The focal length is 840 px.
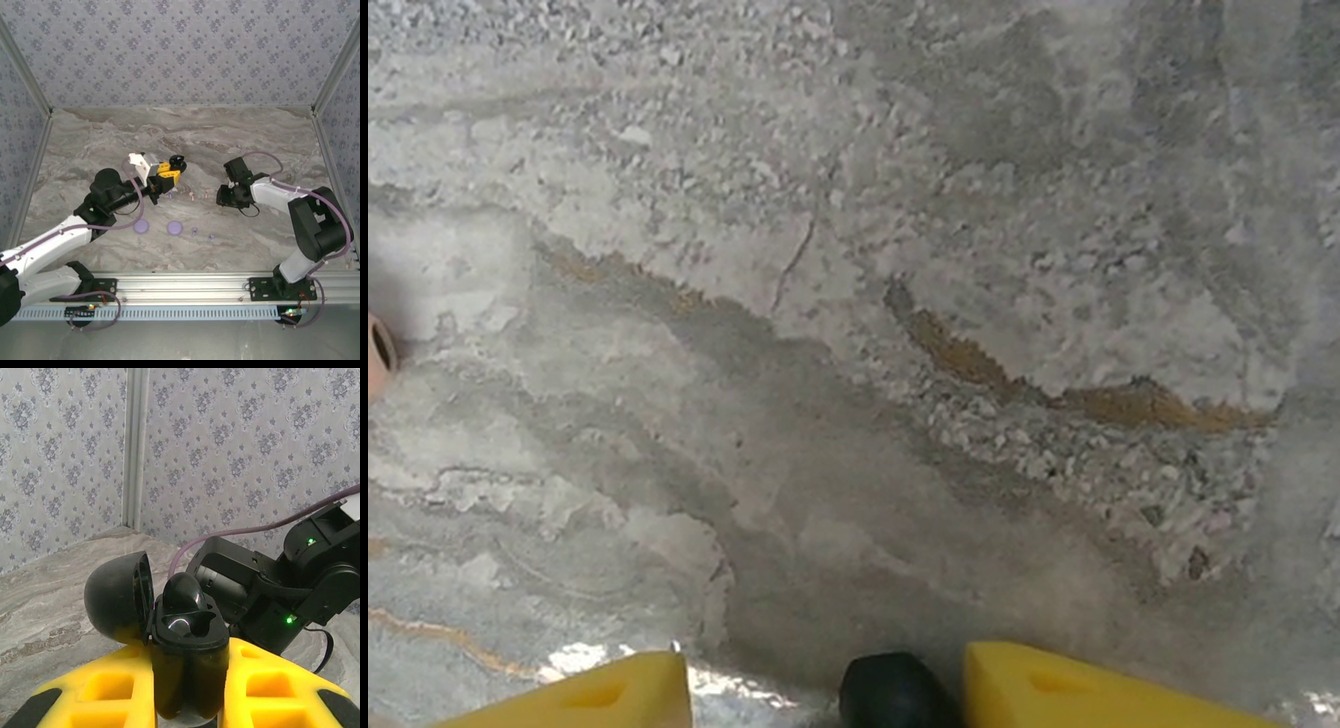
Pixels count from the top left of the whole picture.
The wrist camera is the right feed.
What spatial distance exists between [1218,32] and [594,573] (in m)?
0.09

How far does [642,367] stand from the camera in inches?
3.78

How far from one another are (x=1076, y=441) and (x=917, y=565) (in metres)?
0.02

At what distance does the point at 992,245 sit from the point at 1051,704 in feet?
0.14

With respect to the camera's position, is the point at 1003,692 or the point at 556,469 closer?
the point at 1003,692

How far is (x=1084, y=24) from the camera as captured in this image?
0.266 feet

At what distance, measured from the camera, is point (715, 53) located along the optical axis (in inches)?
3.47

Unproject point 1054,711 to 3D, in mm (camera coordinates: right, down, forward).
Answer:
(18, 31, 74)

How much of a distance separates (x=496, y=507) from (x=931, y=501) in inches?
2.15

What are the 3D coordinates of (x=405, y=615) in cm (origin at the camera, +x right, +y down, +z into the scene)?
(-6.0, 3.4, 10.9)

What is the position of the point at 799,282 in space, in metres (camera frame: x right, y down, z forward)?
(-0.006, -0.009, 0.091)

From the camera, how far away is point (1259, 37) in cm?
7.8

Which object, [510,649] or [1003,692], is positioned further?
[510,649]

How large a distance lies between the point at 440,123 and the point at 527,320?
0.03m

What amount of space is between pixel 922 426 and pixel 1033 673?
0.089ft

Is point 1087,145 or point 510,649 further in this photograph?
point 510,649

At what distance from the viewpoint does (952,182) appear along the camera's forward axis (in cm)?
8.6

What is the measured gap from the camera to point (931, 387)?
0.09 meters

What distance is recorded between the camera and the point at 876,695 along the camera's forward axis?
0.09 m

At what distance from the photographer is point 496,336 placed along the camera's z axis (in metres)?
0.10

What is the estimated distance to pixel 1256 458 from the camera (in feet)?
0.28
